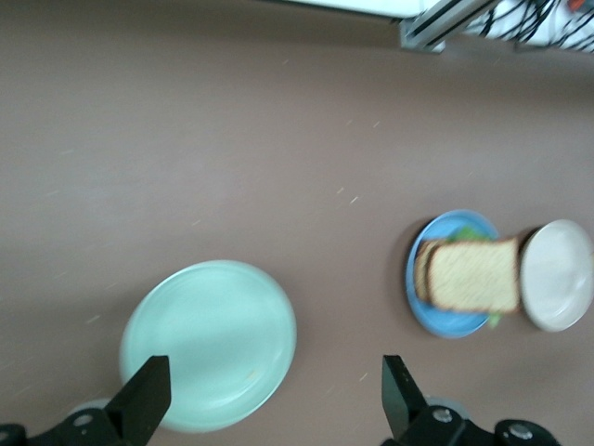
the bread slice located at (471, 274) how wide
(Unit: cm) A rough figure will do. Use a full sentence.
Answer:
The width of the bread slice located at (471, 274) is 13 centimetres.
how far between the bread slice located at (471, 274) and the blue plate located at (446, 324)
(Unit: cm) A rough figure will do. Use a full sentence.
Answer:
Measured point to point, the bread slice located at (471, 274) and the blue plate located at (446, 324) are 9 centimetres apart.
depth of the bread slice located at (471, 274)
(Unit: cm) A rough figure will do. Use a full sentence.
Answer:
The distance between the lens and the bread slice located at (471, 274) is 55 centimetres.
